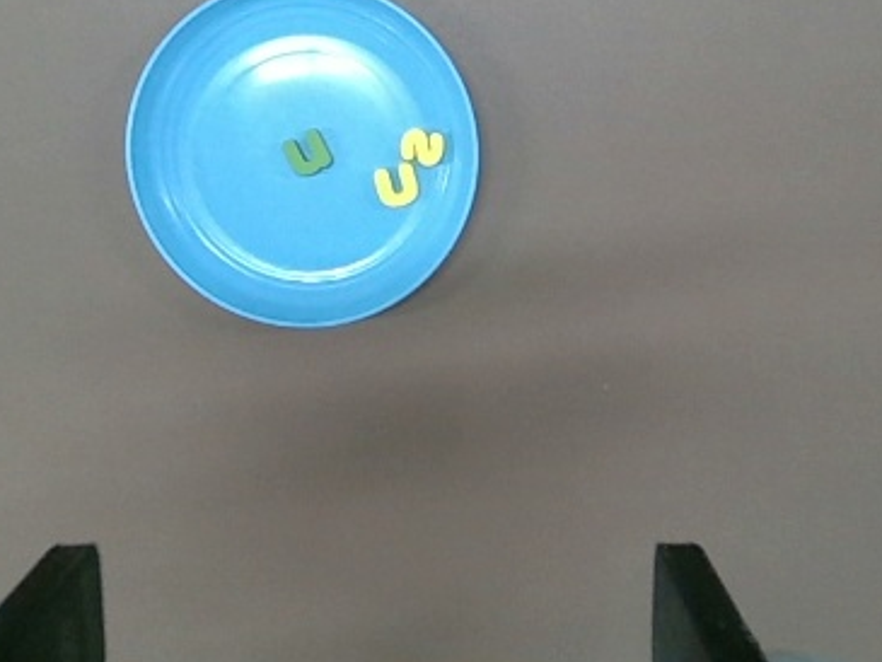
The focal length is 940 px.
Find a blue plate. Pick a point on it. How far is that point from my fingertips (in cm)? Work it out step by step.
Where the fingertips would meet: pixel (381, 565), depth ≈ 16.4 cm
Blue plate: pixel (300, 126), depth ≈ 54.1 cm
Ahead = object depth - fingertip depth = 54.1 - 16.4 = 37.7 cm
Right of the fingertips ≈ -7.0 cm
Down from the fingertips ≈ -11.1 cm
Total distance = √(ahead² + right² + down²) = √(37.7² + (-7.0)² + (-11.1)²) = 39.9 cm
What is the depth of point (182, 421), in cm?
57.3
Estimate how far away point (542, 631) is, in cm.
59.4
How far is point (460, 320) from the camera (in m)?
0.564
